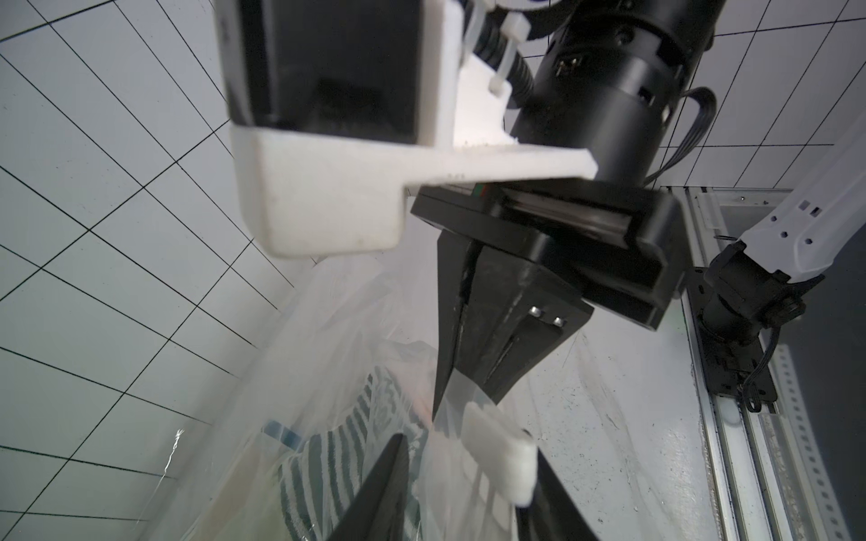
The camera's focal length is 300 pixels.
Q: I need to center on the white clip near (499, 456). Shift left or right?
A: Right.
